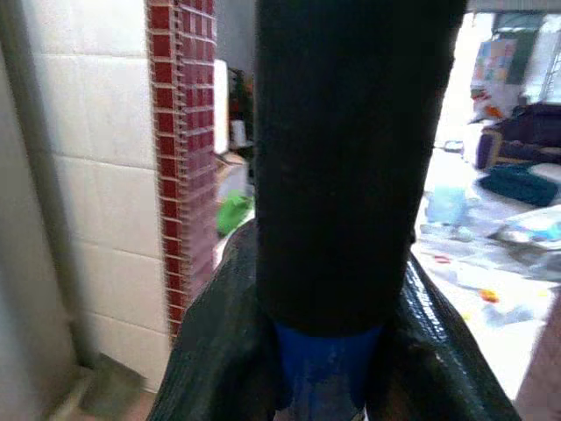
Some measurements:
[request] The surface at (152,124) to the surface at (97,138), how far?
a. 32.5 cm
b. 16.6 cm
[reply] b
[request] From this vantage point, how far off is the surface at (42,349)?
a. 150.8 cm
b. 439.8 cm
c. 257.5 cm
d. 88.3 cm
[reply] d
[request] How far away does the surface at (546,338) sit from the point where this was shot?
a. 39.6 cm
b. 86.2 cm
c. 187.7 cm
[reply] b
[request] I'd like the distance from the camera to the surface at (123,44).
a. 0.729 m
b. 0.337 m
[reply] a
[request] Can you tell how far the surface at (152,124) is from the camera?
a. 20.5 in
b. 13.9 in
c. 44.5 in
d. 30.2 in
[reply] d
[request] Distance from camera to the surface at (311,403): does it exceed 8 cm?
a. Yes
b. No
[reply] b
